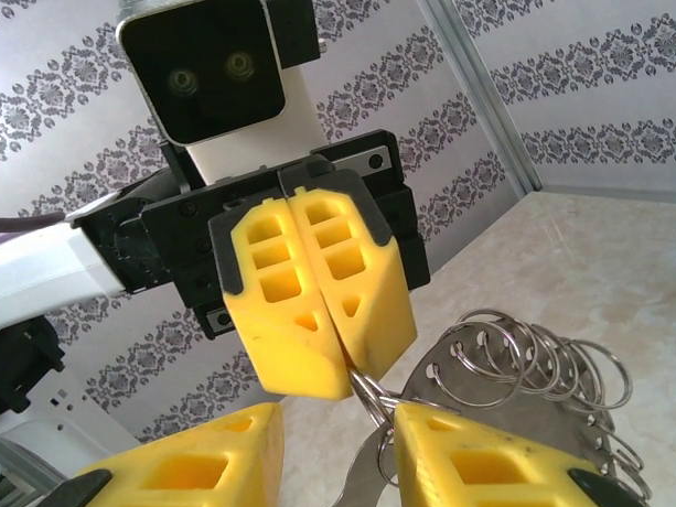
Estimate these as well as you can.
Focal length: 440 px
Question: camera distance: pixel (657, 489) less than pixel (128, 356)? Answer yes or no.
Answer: yes

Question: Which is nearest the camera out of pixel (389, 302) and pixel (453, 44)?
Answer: pixel (389, 302)

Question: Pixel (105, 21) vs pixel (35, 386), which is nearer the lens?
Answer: pixel (35, 386)

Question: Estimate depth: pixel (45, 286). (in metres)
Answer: 0.288 m

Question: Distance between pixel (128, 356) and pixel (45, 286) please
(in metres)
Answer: 0.504 m

